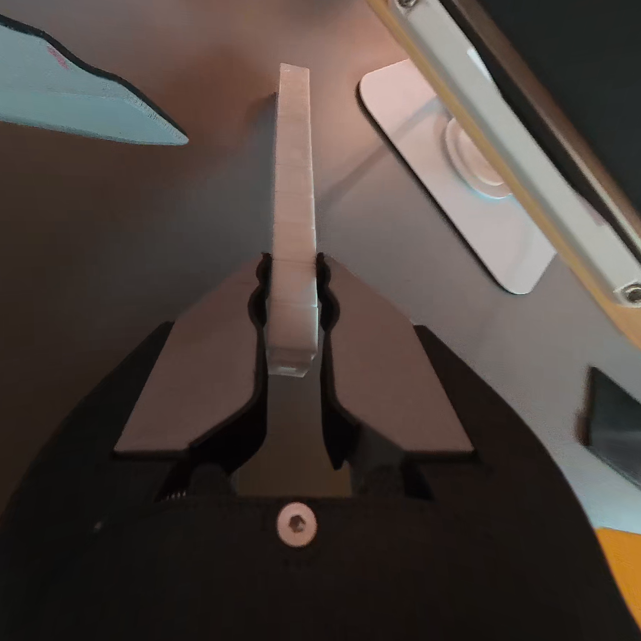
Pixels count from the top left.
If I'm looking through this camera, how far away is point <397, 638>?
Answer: About 4.5 cm from the camera.
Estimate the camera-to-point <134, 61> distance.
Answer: 18.0 cm or so.
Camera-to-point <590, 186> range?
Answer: Roughly 18.3 cm from the viewpoint.
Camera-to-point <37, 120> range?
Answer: I'd estimate 8.3 cm.
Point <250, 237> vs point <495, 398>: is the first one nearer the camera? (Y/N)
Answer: N
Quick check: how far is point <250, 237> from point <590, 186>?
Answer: Just about 18.1 cm.
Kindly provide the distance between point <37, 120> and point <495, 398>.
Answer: The distance is about 13.5 cm.
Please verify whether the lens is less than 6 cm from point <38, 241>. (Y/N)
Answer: N
